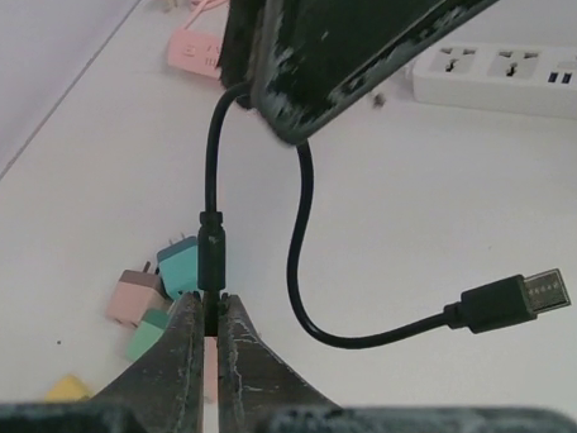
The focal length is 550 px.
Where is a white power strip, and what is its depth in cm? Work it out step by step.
Position in the image: (530, 80)
Edges: (514, 111), (520, 46)
Apparent span = √((520 - 514)² + (111 - 46)²) = 65 px
Actual span ≈ 5.5 cm
Depth = focal length × actual span / apparent span = 550 × 5.5 / 65 = 46.5 cm
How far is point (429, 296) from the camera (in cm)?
39.8
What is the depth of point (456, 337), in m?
0.375
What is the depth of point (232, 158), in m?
0.553
